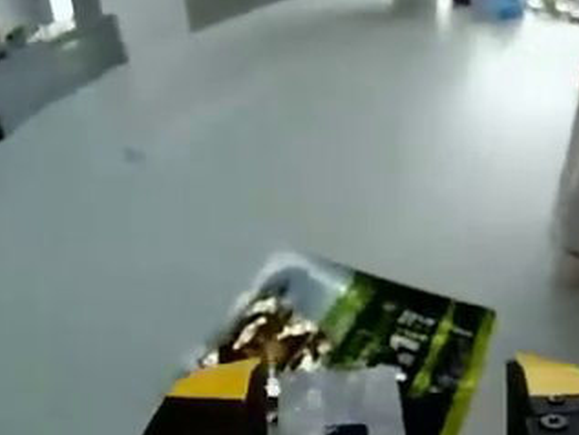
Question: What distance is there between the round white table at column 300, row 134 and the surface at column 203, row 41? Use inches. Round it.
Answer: 26 in

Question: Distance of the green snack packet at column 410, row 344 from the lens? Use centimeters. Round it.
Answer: 20 cm

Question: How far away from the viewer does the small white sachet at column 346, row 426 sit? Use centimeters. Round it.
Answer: 17 cm

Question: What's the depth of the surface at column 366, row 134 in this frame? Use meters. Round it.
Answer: 0.39 m

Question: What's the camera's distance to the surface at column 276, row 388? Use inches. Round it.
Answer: 8 in

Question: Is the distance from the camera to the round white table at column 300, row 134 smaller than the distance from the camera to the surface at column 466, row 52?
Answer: yes

